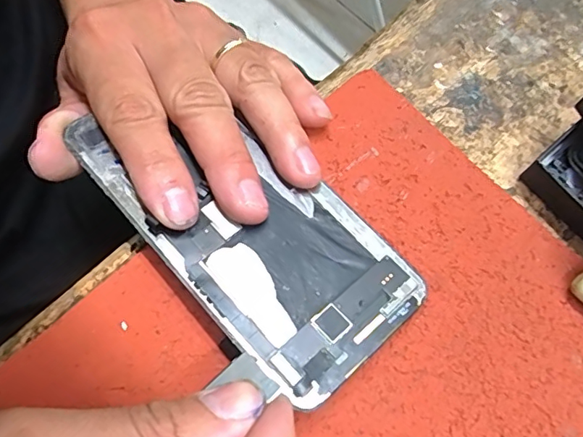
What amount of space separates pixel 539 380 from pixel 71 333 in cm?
16.8

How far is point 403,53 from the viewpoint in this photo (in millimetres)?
227

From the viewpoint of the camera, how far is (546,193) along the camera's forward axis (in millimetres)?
199

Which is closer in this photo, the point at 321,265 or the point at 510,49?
the point at 321,265

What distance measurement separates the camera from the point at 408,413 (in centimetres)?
17.6

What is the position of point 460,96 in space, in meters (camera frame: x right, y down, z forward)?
(0.074, -0.053, 0.220)

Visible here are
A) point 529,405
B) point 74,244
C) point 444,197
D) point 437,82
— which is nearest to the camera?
point 529,405

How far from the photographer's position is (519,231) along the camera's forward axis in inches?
7.69

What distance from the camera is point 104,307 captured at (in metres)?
0.187

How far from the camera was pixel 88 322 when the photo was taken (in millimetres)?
186

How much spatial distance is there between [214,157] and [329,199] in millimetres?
47

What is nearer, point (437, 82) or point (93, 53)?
point (93, 53)

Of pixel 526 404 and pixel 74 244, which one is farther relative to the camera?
pixel 74 244

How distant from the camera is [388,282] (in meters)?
0.182

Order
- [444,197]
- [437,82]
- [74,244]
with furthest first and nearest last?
[74,244], [437,82], [444,197]

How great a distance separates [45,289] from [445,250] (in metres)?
0.297

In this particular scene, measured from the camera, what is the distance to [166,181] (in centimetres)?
17.7

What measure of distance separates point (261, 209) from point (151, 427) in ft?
0.259

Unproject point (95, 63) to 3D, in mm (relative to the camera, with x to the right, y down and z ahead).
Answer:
(-74, -59, 194)

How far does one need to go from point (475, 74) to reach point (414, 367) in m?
0.130

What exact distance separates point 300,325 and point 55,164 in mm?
106

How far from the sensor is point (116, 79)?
0.189 metres

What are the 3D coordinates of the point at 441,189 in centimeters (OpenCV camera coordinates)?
(5.9, -1.1, 20.0)
